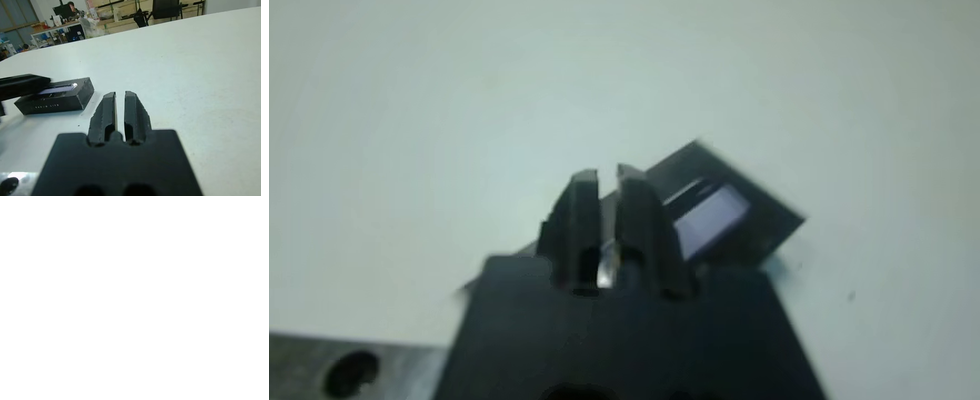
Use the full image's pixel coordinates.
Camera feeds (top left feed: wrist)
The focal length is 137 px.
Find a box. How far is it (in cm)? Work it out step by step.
Pixel: (55, 96)
Edges: (14, 103), (93, 92)
Size in pixels = √((93 - 14)² + (103 - 92)²) = 80 px
Real size ≈ 13.3 cm
Distance = focal length · real size / size in pixels = 137 · 13.3 / 80 = 22.8 cm
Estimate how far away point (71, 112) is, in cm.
21.3
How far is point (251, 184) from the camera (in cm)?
9.6
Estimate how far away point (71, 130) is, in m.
0.183
